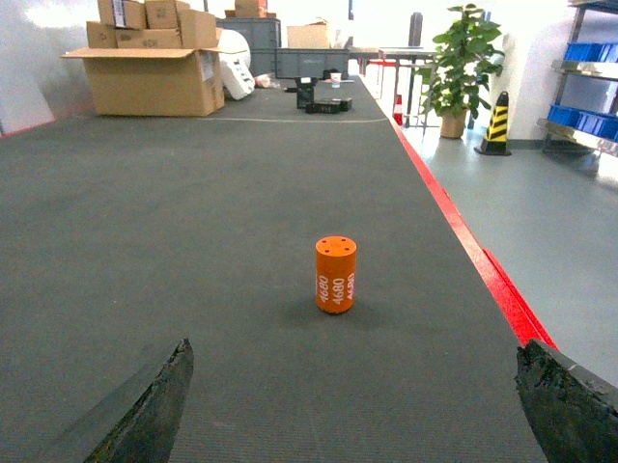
* **distance camera to the spot at 215,58 (cm):** 162.2
* **the spot at 233,225 distance to camera (cm):** 65.8
* **d(the spot at 447,234, the spot at 215,58) (cm):** 140.0
* **closer to viewer the spot at 280,263 vs the spot at 447,234:** spot at 280,263
* **depth of the spot at 366,334 (cm):** 40.9
* **depth to the spot at 449,228 (cm):** 65.0
